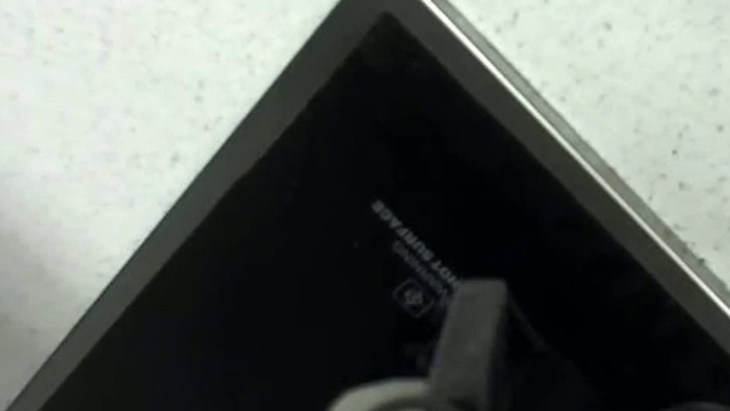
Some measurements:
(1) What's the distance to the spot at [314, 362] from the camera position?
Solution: Looks like 35.1 cm.
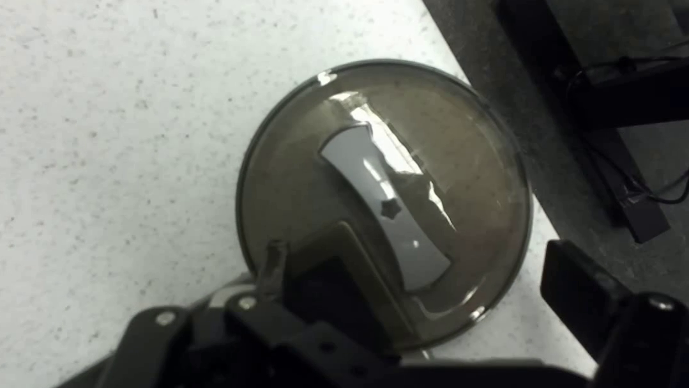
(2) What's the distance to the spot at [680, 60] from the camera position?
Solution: Looks like 69.2 cm.
